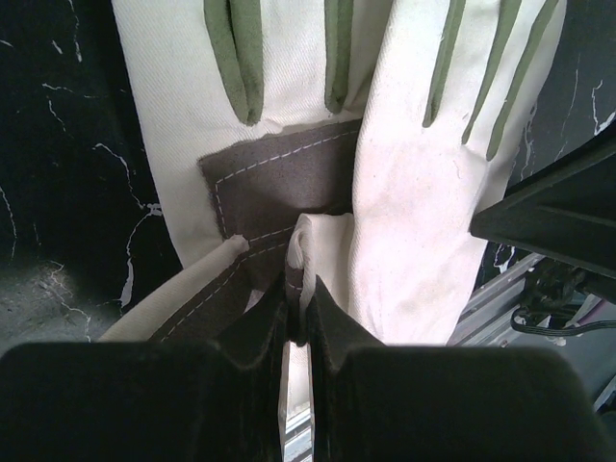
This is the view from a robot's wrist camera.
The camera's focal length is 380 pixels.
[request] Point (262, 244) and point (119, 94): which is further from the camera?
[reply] point (262, 244)
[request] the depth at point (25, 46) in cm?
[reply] 9.5 centimeters
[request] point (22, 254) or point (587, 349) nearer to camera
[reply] point (22, 254)
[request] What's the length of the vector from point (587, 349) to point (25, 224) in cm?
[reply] 63.5 centimeters
